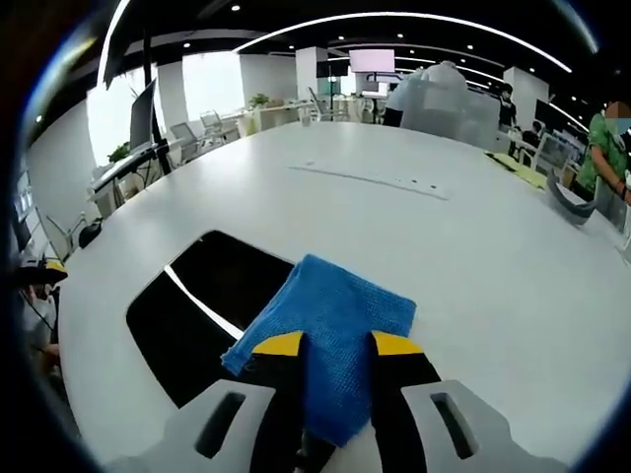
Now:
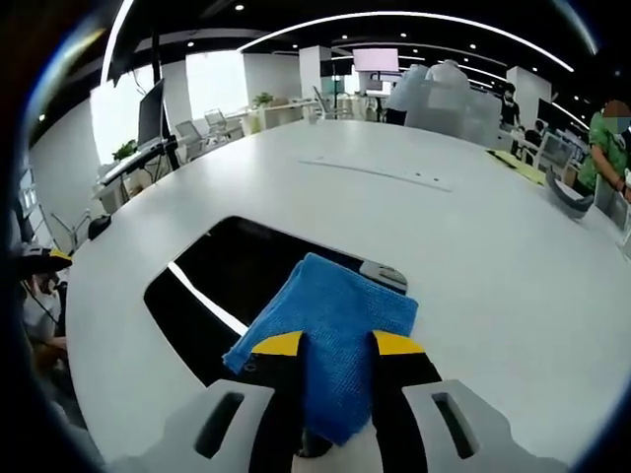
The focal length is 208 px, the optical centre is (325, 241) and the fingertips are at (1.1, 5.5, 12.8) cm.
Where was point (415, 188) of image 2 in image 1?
[410, 196]
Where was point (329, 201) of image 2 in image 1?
[319, 212]
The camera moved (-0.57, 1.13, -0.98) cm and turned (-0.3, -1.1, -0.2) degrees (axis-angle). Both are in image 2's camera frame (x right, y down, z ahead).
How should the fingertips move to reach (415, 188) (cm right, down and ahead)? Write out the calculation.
In image 1: (410, 196)
Lens distortion: small
Corrected for the turn = (410, 196) rotated by (0.3, 1.1, 0.2) degrees = (415, 195)
Parallax in y = 195 − 188 = 7 px, too small to triangulate
Depth by eye ≈ 30.5 cm
Right of the camera ≈ 14.6 cm
Down from the camera ≈ -8.5 cm
From the fingertips = (right, down, depth) − fingertips = (14.6, -8.5, 30.5) − (1.1, 5.5, 12.8) = (13.5, -14.0, 17.7) cm
Between the fingers? no
